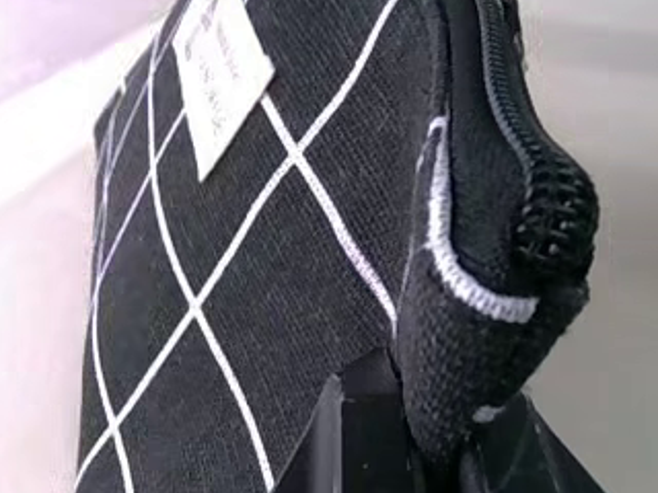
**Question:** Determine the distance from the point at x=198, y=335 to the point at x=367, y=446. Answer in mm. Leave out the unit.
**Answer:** 89

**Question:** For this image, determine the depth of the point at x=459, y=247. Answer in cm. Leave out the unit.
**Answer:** 7.0

